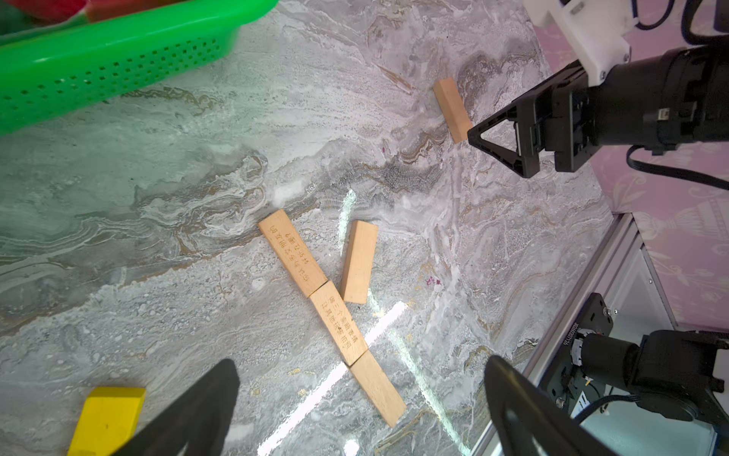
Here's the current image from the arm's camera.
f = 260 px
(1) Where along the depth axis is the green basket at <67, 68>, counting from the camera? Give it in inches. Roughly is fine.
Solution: 4
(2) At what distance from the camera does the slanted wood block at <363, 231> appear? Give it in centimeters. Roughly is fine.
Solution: 26
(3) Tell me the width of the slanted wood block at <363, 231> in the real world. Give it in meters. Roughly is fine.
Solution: 0.03
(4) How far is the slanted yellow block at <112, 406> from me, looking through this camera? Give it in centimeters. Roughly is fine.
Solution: 17
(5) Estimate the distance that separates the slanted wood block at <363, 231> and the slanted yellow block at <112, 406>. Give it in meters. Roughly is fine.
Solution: 0.22
